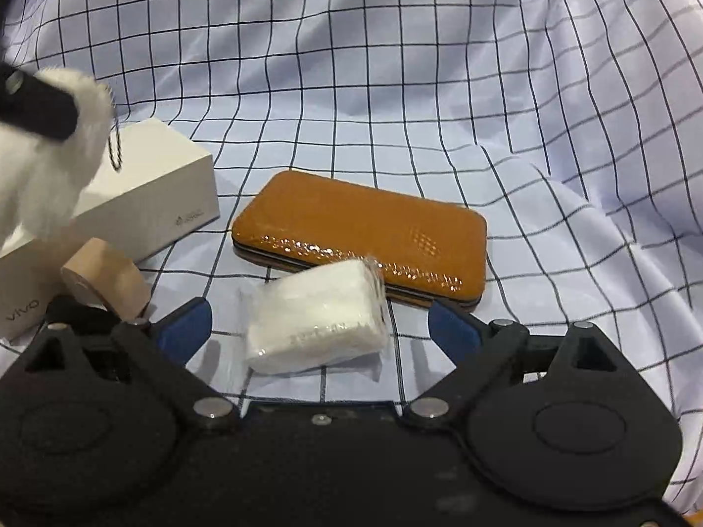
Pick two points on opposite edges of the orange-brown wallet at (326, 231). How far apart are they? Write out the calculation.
Actual size ≈ 15.1 cm
Opposite edges: (241, 213), (484, 265)
Size in the image = √((484 − 241)² + (265 − 213)²) = 249 px
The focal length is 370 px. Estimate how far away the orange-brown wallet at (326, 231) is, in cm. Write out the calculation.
Depth = focal length × actual size ÷ size in the image = 370 × 15.1 ÷ 249 = 22.4 cm
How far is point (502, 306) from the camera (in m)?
0.190
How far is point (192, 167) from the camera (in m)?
0.224
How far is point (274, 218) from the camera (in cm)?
22.6
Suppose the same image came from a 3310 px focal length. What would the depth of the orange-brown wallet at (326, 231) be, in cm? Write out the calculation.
Depth = focal length × actual size ÷ size in the image = 3310 × 15.1 ÷ 249 = 200.7 cm
